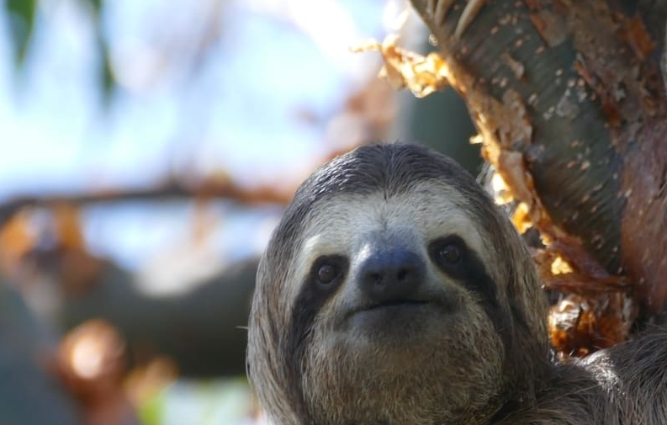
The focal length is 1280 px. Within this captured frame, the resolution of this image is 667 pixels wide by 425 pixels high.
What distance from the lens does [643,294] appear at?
185 inches

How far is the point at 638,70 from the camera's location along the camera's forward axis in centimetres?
478

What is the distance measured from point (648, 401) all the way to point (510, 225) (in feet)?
2.87

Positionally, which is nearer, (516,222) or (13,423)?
(516,222)

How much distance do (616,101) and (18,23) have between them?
7539 mm

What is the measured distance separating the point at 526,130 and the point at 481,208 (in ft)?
1.12

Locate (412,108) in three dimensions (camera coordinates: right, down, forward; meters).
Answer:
(0.55, -0.72, 8.91)

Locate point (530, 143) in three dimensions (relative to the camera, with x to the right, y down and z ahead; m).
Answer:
(0.73, -0.26, 4.76)

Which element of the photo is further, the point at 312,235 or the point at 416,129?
the point at 416,129

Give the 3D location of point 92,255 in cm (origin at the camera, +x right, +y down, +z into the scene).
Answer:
(-227, 41, 1230)

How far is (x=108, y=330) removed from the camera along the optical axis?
453 inches

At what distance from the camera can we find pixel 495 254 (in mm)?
4686

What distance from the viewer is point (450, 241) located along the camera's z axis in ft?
15.0

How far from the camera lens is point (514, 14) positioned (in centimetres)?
475

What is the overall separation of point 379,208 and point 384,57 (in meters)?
1.17

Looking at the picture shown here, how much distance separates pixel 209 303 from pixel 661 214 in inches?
285

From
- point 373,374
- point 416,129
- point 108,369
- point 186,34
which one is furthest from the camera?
point 186,34

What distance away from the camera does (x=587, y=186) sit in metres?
4.65

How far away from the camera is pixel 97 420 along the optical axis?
10.2 m

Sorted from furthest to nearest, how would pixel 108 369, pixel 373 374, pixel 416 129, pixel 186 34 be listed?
pixel 186 34, pixel 108 369, pixel 416 129, pixel 373 374

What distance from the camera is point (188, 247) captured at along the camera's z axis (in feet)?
43.5

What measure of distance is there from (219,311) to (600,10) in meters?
7.08

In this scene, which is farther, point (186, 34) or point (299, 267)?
point (186, 34)
